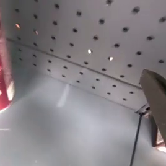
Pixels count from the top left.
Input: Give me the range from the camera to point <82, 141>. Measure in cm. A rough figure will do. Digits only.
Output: 29
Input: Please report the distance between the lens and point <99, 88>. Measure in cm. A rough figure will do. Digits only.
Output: 31
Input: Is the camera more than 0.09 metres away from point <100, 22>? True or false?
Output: true
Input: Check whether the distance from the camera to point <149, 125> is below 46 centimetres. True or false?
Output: true
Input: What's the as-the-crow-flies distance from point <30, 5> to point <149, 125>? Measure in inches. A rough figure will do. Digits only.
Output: 9
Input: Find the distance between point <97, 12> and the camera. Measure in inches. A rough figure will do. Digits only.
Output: 8
